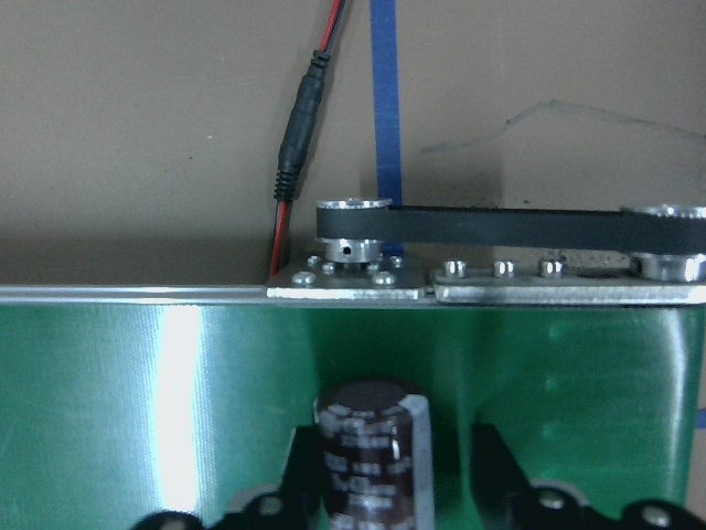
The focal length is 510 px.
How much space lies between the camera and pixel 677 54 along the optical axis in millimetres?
197

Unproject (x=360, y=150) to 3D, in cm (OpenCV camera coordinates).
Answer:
(0.0, -4.6, 21.1)

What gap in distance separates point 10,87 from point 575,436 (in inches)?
10.03

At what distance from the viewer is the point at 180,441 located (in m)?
0.160

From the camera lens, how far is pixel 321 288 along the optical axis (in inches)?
6.03

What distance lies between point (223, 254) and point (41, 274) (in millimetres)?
84

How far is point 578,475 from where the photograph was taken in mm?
153

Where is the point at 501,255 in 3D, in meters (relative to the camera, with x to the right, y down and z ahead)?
(0.059, -0.003, 0.213)

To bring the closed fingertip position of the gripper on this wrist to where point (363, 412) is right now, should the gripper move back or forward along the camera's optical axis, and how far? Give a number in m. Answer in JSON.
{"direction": "back", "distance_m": 0.033}

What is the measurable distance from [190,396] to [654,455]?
14.1cm

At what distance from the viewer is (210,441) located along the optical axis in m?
0.159

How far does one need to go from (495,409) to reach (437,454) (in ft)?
0.080

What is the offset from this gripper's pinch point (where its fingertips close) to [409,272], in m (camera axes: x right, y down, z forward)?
(0.006, -0.057, 0.010)

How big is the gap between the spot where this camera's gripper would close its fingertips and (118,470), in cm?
8.8

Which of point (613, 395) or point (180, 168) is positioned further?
point (180, 168)

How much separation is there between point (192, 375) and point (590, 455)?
122mm

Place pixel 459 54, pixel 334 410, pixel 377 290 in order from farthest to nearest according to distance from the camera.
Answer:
pixel 459 54, pixel 377 290, pixel 334 410

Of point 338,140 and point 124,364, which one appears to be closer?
point 124,364

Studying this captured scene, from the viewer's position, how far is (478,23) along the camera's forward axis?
0.200 metres

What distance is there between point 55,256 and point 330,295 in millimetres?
147

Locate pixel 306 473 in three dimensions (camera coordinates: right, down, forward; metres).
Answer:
(-0.013, 0.052, 0.126)

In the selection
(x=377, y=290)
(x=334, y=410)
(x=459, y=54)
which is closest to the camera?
(x=334, y=410)

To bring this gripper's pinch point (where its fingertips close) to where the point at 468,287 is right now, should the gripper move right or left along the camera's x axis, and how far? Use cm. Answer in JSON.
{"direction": "right", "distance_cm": 2.0}

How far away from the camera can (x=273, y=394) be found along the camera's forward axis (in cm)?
15.5

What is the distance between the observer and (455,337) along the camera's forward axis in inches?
5.80

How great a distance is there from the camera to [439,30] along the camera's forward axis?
20.1 centimetres

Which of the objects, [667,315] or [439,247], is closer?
[667,315]
